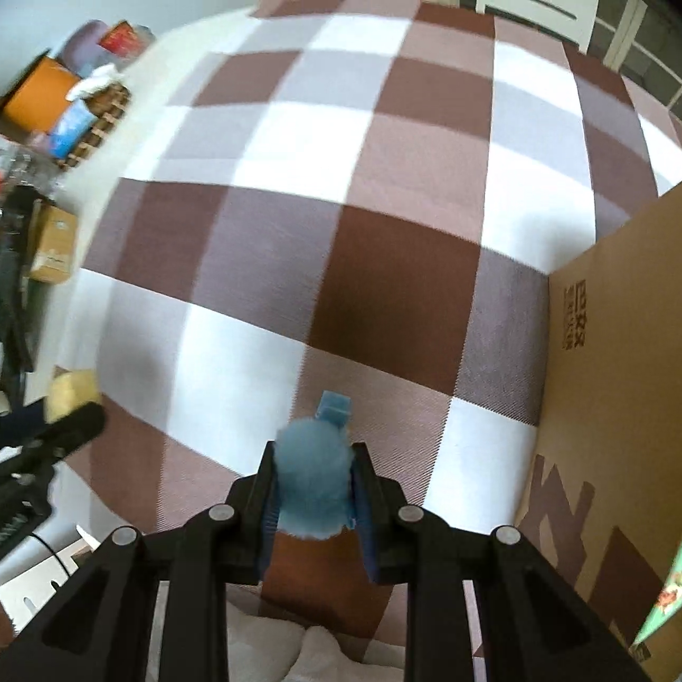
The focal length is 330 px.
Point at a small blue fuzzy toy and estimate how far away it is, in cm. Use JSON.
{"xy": [313, 453], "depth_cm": 10.9}
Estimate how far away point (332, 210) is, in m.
0.19
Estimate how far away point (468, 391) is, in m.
0.17
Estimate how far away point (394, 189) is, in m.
0.18
